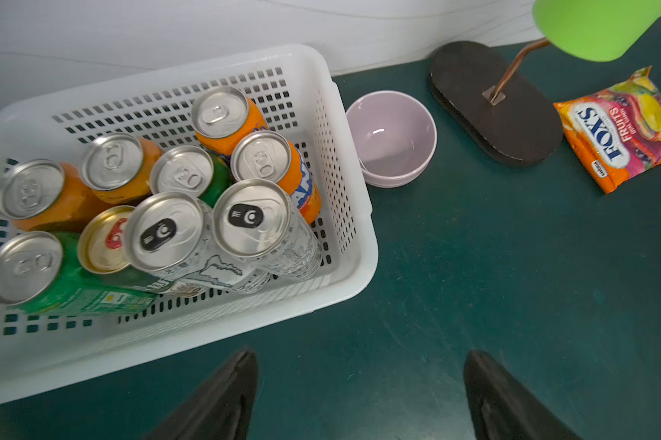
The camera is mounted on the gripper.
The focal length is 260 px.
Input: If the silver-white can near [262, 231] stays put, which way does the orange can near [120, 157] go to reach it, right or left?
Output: right
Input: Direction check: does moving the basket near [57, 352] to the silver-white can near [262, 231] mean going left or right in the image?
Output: right
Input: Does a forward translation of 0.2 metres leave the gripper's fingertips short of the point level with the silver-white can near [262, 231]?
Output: No.
